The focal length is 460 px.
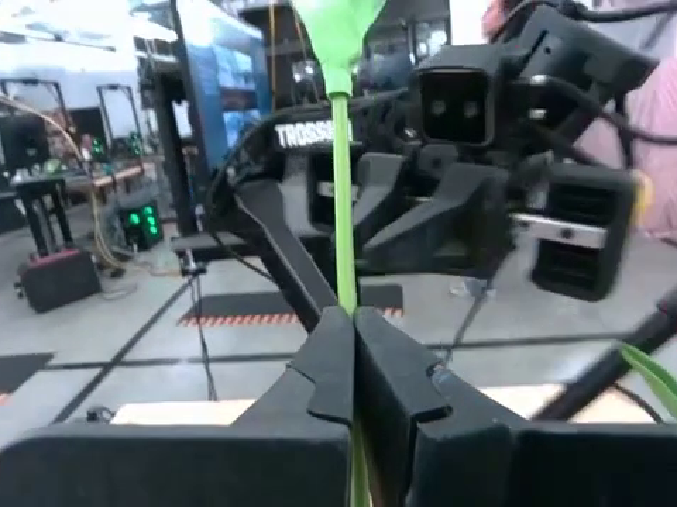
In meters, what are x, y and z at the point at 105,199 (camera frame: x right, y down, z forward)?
(-2.491, -0.579, 4.711)

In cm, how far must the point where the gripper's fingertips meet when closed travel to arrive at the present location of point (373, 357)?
2.9

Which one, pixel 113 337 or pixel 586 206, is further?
pixel 113 337

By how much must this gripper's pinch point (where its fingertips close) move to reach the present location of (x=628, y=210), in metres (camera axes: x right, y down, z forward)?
(0.124, -0.039, 0.099)

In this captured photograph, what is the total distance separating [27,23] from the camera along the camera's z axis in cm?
463.6

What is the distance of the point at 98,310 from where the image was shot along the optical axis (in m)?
3.360

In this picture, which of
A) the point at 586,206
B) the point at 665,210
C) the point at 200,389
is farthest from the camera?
the point at 665,210

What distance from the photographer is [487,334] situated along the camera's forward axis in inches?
99.57

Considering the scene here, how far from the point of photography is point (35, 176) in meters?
3.689

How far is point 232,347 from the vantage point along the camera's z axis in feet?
8.612

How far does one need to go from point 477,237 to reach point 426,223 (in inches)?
1.40

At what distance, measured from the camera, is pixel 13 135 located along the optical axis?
3.496m

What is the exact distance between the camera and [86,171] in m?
4.102

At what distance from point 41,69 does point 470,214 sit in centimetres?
607.4

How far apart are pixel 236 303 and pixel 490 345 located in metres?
1.712

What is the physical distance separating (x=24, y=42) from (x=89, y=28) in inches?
27.96

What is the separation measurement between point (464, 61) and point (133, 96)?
5.849 m

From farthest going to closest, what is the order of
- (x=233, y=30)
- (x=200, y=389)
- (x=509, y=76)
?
(x=200, y=389), (x=233, y=30), (x=509, y=76)

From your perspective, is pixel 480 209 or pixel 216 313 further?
pixel 216 313

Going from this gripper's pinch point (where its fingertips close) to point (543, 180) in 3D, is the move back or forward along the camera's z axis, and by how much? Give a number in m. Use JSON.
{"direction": "forward", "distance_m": 0.122}

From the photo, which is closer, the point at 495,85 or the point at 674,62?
the point at 495,85

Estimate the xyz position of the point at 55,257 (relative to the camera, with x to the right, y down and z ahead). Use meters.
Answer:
(-2.262, 0.028, 3.495)

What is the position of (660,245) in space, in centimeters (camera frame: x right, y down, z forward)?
(231.1, -5.4, 341.0)

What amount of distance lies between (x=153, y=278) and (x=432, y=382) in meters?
4.202

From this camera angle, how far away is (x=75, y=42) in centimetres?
485.4

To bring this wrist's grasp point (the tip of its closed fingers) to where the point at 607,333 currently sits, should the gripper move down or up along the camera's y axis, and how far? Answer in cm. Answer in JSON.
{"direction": "down", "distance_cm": 38.9}

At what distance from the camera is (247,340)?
2.678 m
